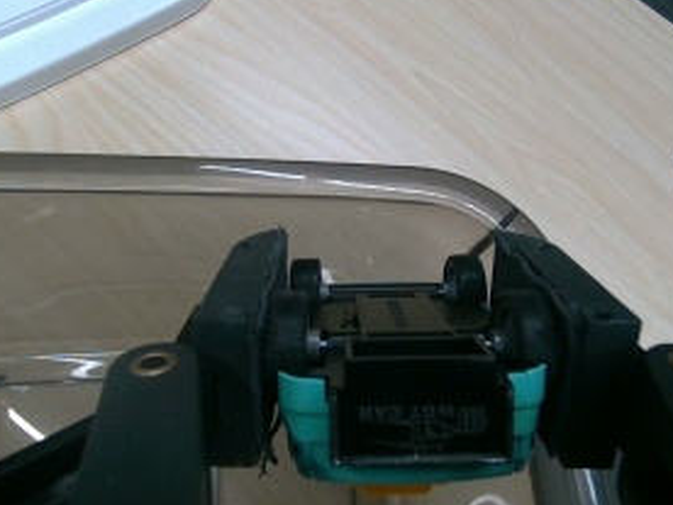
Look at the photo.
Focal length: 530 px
Locate the small teal toy car and estimate the distance from the camera (millimeters). It may not be in the frame, in which case answer None. [410, 415], 71 mm
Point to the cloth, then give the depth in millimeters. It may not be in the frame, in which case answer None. None
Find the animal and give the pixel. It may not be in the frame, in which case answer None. None
